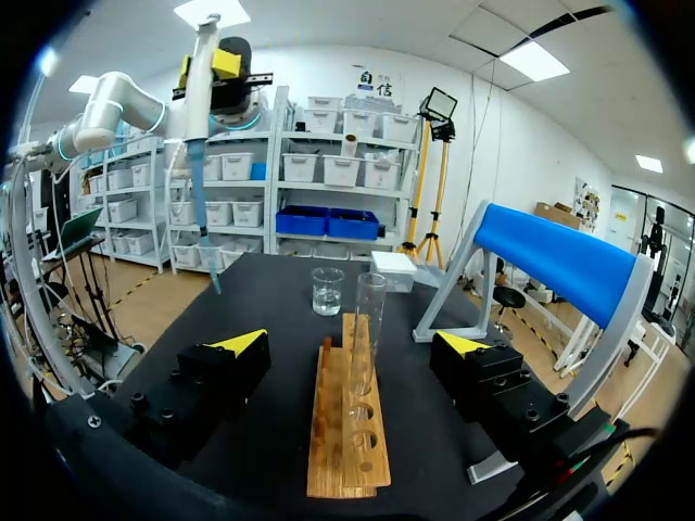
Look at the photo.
Question: depth from camera for the test tube at (368,327)
Measure in m. Tell me briefly.
Answer: It's about 0.16 m away.

Question: What's the distance from my viewpoint to the pipette at (201,98), in m? Tell me briefly.
Answer: About 0.13 m.

Question: Measure the straight-line distance from the pipette at (201,98) to the rack at (348,435). Measure in m. Tell me briefly.
Answer: About 0.31 m apart.

Question: In terms of distance from the camera, by what margin does the point at (419,229) exceed the white box at (393,270), in m? Tell me briefly.
Answer: It's 1.86 m deeper.

Question: Which object, the rack at (348,435) or the point at (485,113), has more distance to the camera? Tell me briefly.
Answer: The point at (485,113), by depth.

Question: what is distance of the point at (160,186) to the camera
Measure in m. Tell me briefly.
Answer: Its depth is about 1.88 m.

